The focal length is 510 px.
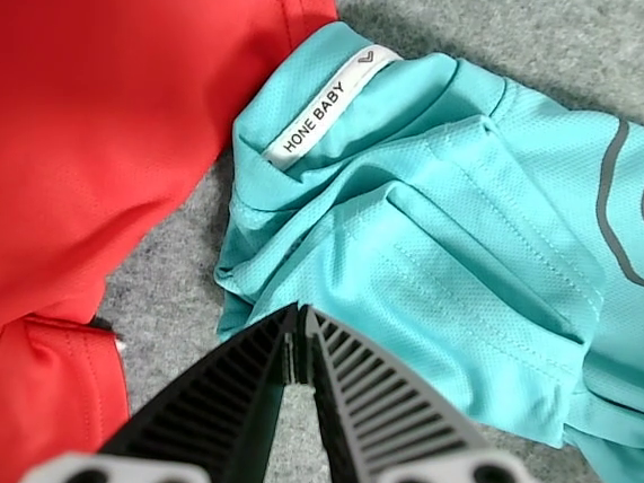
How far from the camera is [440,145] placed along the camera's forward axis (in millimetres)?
171

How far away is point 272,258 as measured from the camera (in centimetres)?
17.6

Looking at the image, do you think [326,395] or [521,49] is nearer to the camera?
[326,395]

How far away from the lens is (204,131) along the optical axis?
16.6 centimetres

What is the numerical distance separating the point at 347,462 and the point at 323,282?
0.310 feet

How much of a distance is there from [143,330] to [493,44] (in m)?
0.167

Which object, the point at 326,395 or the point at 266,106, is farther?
the point at 266,106

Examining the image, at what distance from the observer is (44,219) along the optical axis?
164 millimetres

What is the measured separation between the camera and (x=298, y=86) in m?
0.167

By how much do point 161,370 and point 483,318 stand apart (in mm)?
125

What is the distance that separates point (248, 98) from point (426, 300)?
0.308 ft

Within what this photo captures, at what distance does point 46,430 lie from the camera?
0.196 metres

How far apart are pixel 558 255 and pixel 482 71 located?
0.073 meters

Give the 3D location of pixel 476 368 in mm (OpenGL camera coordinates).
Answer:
(57, -46, -189)

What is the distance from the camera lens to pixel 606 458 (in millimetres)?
215

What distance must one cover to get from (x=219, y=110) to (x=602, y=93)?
0.458ft

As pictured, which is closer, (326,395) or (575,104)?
(326,395)

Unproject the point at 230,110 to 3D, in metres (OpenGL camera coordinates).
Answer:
(-0.030, 0.043, -0.168)

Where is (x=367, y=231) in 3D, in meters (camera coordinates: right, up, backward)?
(0.015, 0.003, -0.175)

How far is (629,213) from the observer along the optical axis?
7.64 inches

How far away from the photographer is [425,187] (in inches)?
7.06
